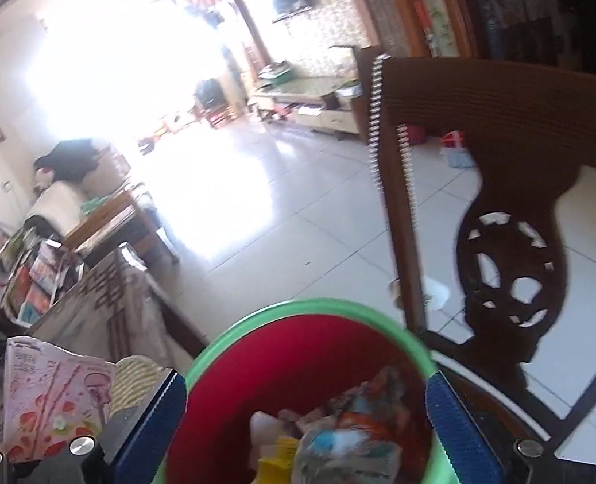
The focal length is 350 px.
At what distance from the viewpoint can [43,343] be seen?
0.18 m

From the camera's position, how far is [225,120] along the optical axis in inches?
188.29

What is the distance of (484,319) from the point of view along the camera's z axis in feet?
1.44

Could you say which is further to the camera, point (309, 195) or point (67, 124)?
point (67, 124)

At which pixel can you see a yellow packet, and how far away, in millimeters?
(282, 471), 258 millimeters

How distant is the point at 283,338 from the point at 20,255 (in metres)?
1.82

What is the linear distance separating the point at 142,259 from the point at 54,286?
2.242ft

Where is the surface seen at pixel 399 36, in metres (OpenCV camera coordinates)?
(0.623, -1.317, 1.898)

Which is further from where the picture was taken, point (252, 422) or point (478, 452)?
point (252, 422)

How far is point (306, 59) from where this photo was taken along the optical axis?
10.069 ft

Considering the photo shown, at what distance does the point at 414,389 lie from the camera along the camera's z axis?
0.840 feet

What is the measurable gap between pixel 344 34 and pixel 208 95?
9.075 feet

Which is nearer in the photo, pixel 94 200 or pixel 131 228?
pixel 131 228

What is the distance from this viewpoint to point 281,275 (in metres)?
1.70

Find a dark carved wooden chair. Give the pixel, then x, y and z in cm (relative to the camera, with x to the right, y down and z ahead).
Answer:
[512,252], at (24.8, 0.6, 35.6)

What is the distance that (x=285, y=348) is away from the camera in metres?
0.33

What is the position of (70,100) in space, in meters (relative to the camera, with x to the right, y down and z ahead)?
(-2.353, -1.557, 2.932)

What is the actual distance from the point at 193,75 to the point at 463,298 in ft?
16.95

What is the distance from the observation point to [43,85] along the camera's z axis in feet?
8.65
